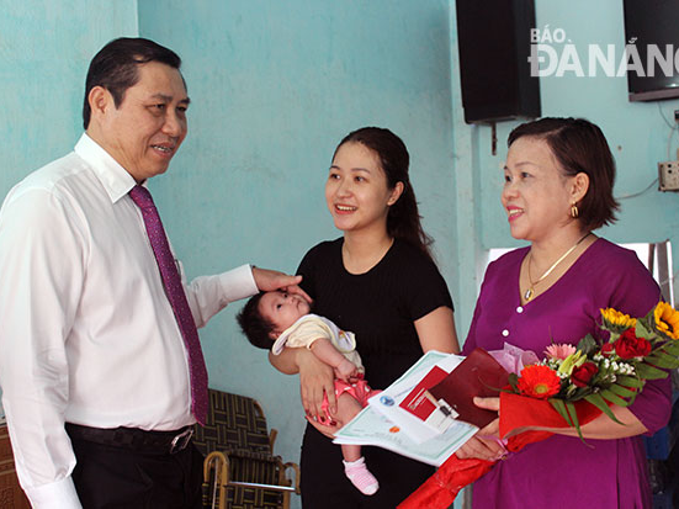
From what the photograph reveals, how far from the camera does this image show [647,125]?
479 centimetres

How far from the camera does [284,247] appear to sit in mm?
3798

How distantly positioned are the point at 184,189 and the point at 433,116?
2.42 m

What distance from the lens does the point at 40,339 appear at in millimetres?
1469

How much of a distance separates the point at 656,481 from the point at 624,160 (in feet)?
9.09

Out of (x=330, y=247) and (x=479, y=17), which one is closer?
(x=330, y=247)

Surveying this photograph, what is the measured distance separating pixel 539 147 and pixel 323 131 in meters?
2.37

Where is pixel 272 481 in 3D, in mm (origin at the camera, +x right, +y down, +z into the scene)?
(-263, 895, 2954)

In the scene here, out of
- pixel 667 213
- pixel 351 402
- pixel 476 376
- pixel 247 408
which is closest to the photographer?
pixel 476 376

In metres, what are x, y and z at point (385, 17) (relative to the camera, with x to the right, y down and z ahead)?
(0.29, -1.50, 4.74)

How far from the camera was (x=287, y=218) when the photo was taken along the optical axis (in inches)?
151

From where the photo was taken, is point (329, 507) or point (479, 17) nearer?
point (329, 507)

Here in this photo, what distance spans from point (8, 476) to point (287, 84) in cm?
238

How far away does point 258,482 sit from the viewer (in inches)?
113

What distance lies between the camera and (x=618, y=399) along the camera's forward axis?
1437 mm

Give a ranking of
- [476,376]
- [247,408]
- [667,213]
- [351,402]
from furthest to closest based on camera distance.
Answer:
1. [667,213]
2. [247,408]
3. [351,402]
4. [476,376]

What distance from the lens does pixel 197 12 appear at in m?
3.37

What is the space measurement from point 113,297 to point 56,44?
46.5 inches

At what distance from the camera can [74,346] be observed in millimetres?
1577

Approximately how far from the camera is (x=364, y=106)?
14.6ft

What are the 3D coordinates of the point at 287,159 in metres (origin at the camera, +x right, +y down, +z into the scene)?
(-0.27, -0.49, 3.83)

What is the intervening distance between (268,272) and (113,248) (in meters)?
0.70
